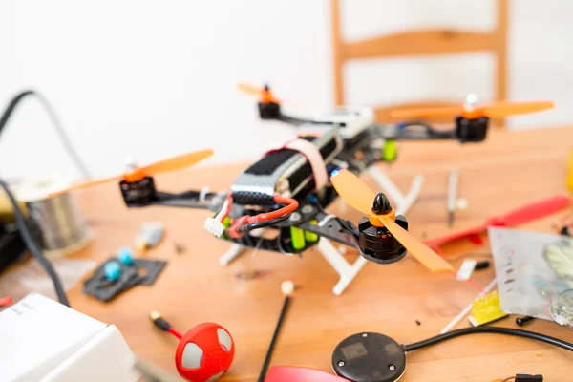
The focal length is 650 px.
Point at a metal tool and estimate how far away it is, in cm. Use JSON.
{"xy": [452, 195], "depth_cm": 57.0}
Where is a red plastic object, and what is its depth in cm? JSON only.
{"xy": [510, 218], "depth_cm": 50.9}
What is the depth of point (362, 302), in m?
0.46
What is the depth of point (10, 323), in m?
0.39
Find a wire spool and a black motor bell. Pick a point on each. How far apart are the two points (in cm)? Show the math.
Wire spool: at (53, 216), depth: about 55.0 cm
Black motor bell: at (381, 236), depth: about 39.0 cm
Difference in the image plane: about 25.5 cm
Depth difference = 55.0 - 39.0 = 16.0 cm
Total distance = sqrt(difference in the image plane^2 + depth difference^2) = sqrt(25.5^2 + 16.0^2) = 30.1 cm
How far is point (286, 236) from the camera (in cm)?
45.8
